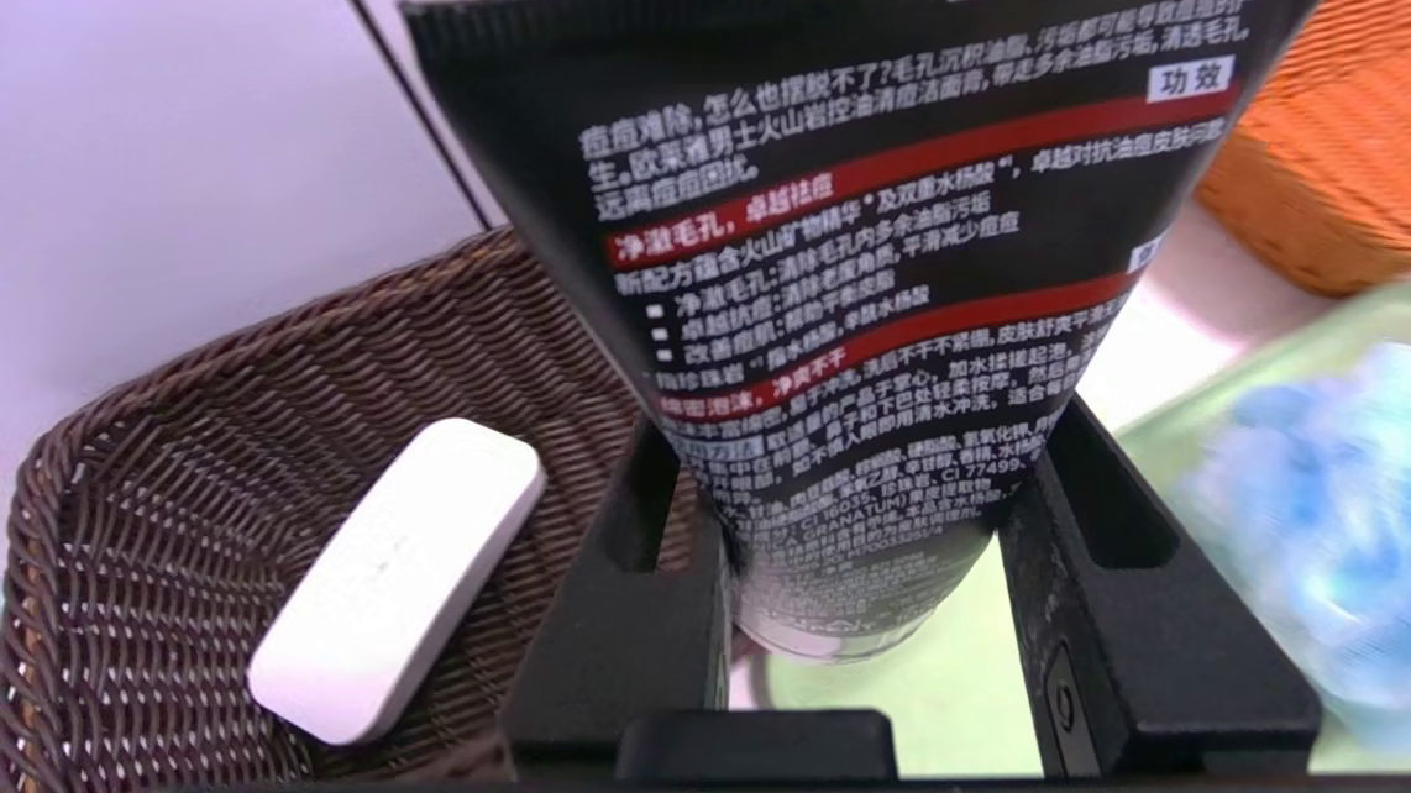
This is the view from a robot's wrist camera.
Q1. Tell me the width of the white bar in the real world.
A1. 6.3 centimeters

Q2. Estimate how far from the lens the black tube is.
A2. 7.6 centimeters

